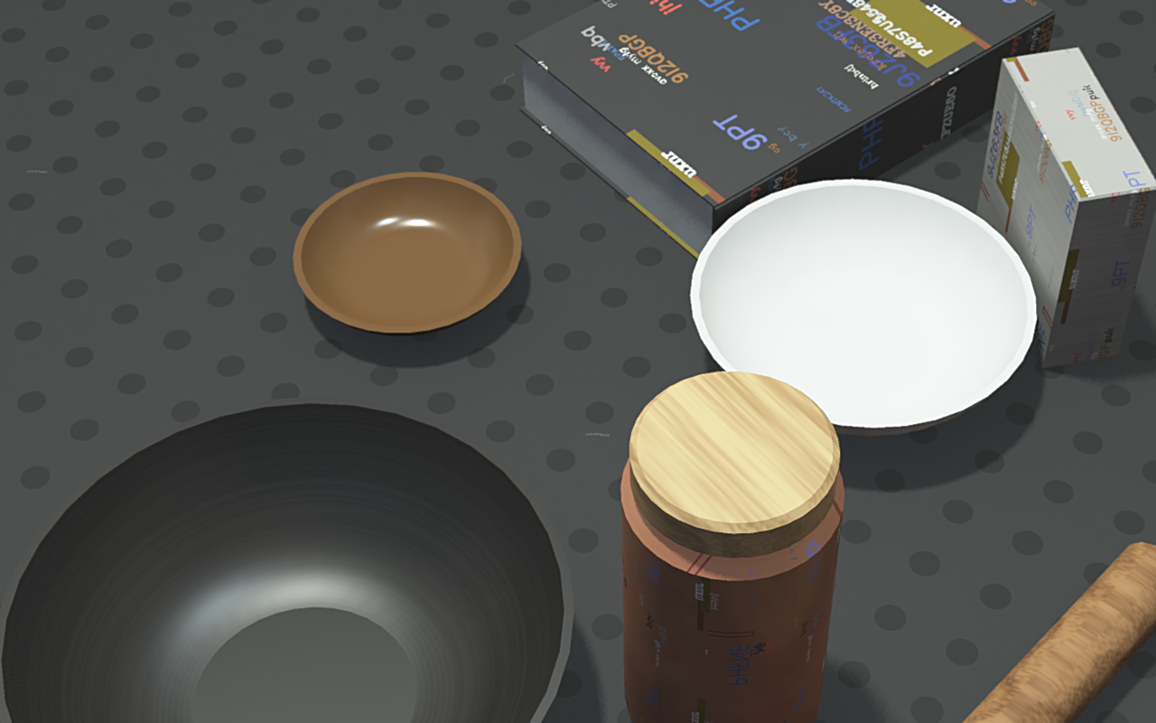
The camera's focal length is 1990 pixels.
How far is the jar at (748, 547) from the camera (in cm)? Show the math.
Real size ≈ 6.1 cm
Edges: (622, 547), (838, 547)
Size in pixels = 838 − 622 = 216 px
Distance = focal length × real size ÷ size in pixels = 1990 × 6.1 ÷ 216 = 56.2 cm
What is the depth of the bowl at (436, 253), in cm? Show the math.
Real size ≈ 8.7 cm
Edges: (293, 253), (520, 253)
Size in pixels = 520 − 293 = 227 px
Distance = focal length × real size ÷ size in pixels = 1990 × 8.7 ÷ 227 = 76.3 cm
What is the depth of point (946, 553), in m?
0.68
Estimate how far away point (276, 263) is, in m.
0.79
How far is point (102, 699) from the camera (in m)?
0.63
